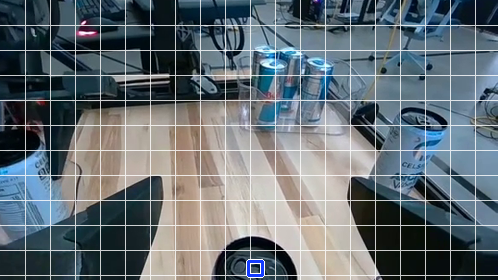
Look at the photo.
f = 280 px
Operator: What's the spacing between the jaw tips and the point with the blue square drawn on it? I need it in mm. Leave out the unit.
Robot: 99
